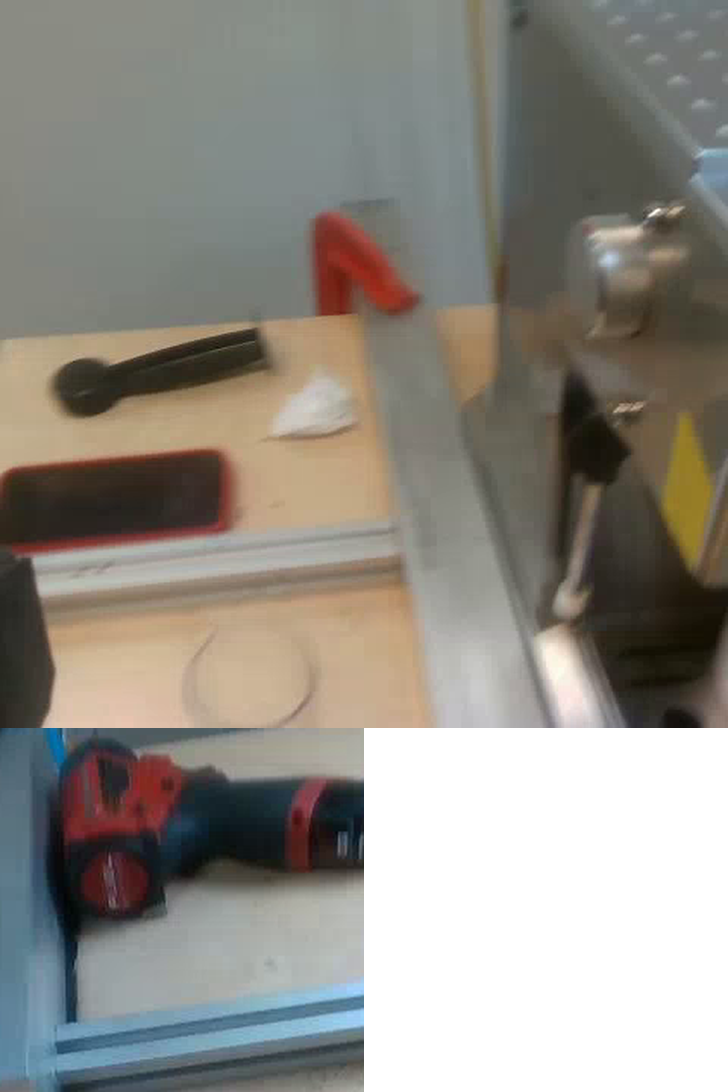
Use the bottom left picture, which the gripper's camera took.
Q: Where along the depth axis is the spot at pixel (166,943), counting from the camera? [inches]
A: It's about 24 in away.
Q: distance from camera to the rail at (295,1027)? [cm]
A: About 52 cm.
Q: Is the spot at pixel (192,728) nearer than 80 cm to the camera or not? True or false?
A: False.
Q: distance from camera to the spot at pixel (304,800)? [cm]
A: About 61 cm.
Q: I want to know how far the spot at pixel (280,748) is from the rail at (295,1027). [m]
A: That's roughly 0.26 m.
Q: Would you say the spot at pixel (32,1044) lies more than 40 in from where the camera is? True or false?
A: False.
